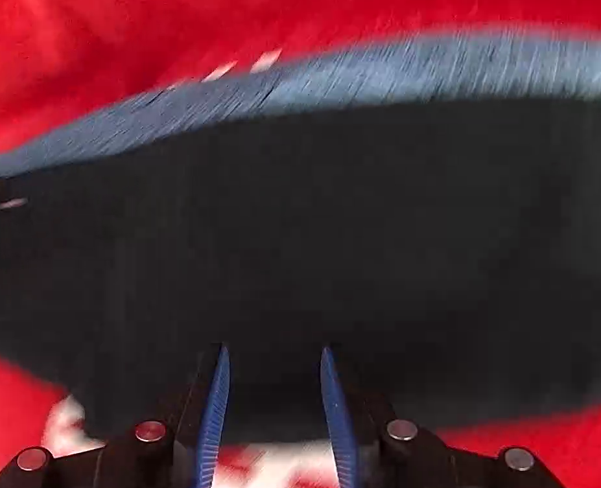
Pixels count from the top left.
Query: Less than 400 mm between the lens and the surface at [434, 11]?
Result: yep
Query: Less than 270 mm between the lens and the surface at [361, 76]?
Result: yep
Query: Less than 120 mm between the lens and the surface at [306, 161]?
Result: nope
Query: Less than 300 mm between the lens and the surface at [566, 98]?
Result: yep
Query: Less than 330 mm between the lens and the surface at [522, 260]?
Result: yep
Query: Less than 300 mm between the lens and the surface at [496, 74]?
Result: yep
